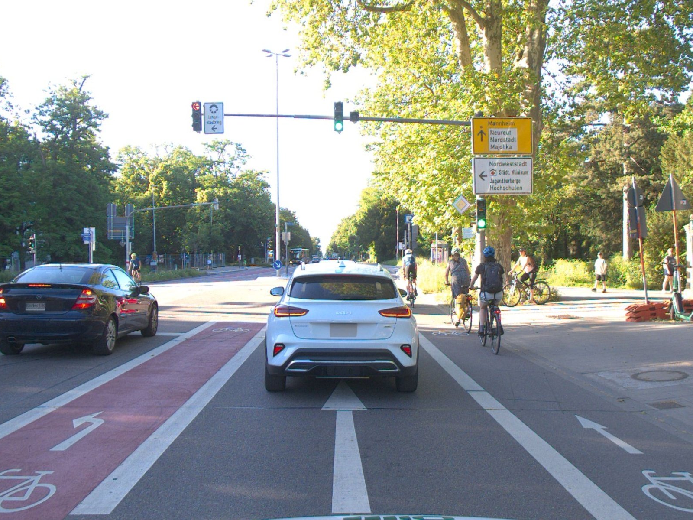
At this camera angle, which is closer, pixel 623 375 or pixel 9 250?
pixel 623 375

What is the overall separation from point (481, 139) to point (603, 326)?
7614 mm

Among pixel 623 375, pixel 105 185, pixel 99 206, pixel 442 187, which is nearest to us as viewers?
pixel 623 375

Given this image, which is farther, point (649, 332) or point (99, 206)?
point (99, 206)

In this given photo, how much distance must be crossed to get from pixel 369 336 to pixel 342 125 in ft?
45.0

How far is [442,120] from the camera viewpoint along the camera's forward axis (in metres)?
22.6

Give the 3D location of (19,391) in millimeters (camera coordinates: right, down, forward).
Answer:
(-3893, 1488, 8419)

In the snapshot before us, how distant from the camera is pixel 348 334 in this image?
7486mm

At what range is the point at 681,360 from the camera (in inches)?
393

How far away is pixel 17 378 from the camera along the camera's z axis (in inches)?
364

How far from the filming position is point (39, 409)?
289 inches

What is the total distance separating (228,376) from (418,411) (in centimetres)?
303

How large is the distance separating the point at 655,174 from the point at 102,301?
7071cm

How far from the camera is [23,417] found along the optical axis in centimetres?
689

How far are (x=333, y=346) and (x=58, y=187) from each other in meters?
59.9

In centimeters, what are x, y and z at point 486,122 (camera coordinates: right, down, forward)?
(410, -382, 2031)

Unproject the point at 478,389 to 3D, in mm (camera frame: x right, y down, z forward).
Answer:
(1601, 1497, 8450)

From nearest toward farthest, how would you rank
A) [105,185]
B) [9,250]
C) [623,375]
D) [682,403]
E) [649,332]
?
[682,403]
[623,375]
[649,332]
[9,250]
[105,185]

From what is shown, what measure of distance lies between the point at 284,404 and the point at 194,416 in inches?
39.4

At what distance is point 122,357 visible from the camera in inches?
434

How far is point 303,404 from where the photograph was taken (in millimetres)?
7470

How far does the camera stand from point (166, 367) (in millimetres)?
10081
